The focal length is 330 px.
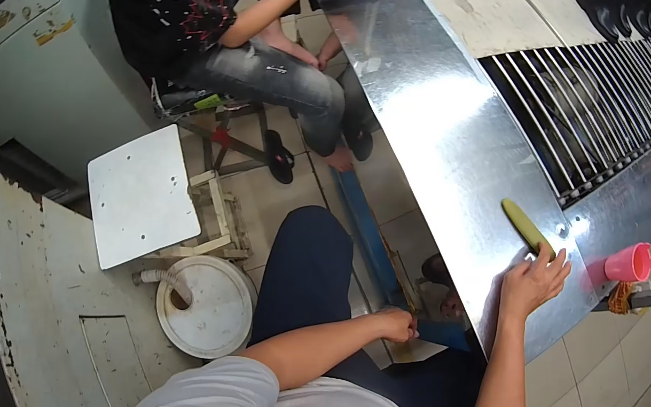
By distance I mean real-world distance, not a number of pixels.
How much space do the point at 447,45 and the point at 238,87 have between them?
1.661 ft

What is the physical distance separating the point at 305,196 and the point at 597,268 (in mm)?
1074

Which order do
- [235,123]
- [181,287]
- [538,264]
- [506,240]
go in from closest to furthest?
[538,264]
[506,240]
[181,287]
[235,123]

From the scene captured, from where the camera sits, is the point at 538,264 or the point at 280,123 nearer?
the point at 538,264

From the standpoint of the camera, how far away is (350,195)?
1.101 metres

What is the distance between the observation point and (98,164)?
726mm

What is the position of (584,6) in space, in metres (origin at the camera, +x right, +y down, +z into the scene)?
(1.007, -0.767, 0.806)

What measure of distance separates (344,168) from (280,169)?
0.358m

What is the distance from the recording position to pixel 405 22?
68.8 centimetres

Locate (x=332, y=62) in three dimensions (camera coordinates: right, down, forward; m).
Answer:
(0.012, -0.409, 0.896)

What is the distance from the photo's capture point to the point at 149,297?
867mm

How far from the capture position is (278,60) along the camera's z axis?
702 mm

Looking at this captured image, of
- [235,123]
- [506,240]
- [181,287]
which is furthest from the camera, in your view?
[235,123]

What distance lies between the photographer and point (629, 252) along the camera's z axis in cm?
44.1

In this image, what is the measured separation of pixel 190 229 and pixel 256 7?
49.7 cm

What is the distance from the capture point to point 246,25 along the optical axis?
1.960 ft

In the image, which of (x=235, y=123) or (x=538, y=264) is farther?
(x=235, y=123)

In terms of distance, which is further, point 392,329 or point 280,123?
point 280,123

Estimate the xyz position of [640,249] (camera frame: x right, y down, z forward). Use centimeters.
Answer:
(64.5, 12.1, 43.9)

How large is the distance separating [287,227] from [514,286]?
435 mm

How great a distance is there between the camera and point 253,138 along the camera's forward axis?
1.351 metres

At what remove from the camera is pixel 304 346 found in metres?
0.445

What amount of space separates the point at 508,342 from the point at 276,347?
1.162ft
